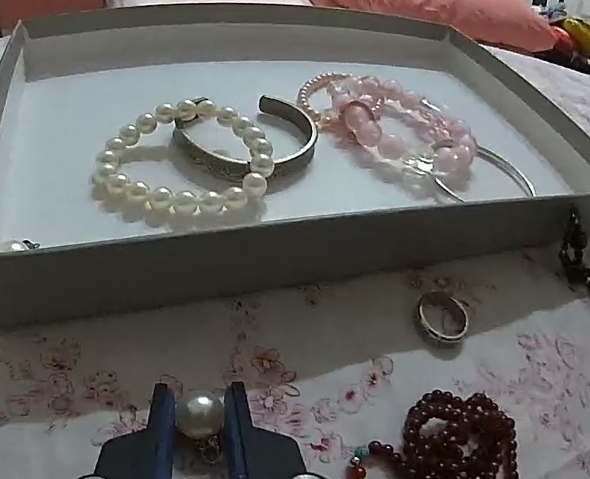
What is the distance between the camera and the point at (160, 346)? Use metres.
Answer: Roughly 0.133 metres from the viewpoint.
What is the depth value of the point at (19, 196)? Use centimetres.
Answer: 16.3 centimetres.
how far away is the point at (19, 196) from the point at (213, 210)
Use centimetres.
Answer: They're about 8.0 centimetres apart.
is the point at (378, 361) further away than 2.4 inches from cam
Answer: Yes
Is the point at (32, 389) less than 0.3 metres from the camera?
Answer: Yes
